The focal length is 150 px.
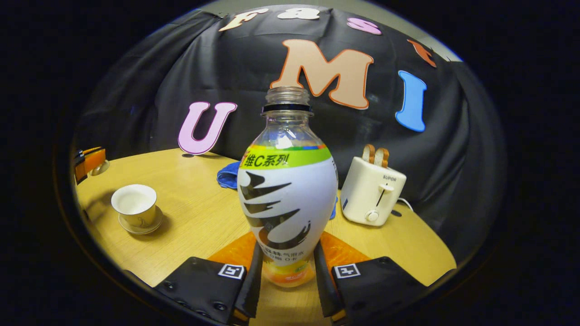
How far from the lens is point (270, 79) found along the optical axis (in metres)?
0.493

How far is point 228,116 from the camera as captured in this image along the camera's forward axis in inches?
23.09

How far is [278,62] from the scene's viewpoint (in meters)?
0.463

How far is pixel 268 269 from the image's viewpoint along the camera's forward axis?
98 millimetres

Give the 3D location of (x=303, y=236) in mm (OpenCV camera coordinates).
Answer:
(7, 45, 74)

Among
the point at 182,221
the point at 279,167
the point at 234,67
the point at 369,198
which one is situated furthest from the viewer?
the point at 234,67

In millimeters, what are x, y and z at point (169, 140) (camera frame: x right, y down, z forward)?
(-811, -201, 715)

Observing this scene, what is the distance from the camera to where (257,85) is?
51.4 centimetres

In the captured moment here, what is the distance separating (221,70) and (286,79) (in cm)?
37.8

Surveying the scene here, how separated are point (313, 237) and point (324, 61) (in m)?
0.631

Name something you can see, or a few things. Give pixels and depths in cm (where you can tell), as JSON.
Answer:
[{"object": "uncapped water bottle", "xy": [287, 194]}, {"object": "teacup", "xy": [134, 204]}, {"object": "wooden table", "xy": [195, 217], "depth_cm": 21.2}, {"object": "white toaster", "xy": [372, 190], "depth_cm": 27.8}]

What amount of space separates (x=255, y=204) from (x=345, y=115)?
0.510 meters

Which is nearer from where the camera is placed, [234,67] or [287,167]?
[287,167]

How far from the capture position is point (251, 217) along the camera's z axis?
0.239ft

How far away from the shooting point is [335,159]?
52.5 centimetres

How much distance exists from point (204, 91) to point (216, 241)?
78.8 cm

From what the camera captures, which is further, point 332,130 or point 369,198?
point 332,130

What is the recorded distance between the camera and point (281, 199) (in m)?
0.064
